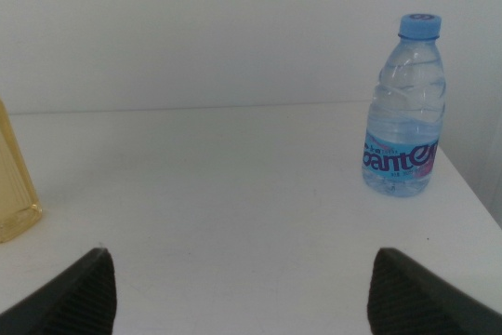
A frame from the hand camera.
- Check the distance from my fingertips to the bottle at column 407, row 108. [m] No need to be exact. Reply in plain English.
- roughly 0.30 meters
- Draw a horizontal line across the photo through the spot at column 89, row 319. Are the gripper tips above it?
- yes
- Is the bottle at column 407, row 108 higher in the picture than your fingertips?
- yes
